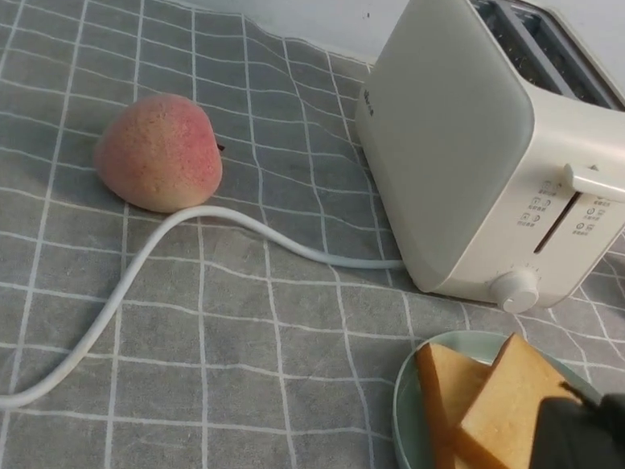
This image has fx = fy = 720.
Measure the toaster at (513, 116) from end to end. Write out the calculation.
True span ≈ 20.8 cm
Endpoints: (403, 261), (575, 36)
Apparent span = √((575 - 403)² + (261 - 36)²) = 283 px
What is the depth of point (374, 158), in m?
0.571
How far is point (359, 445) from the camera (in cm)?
39.3
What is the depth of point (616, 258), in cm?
66.6
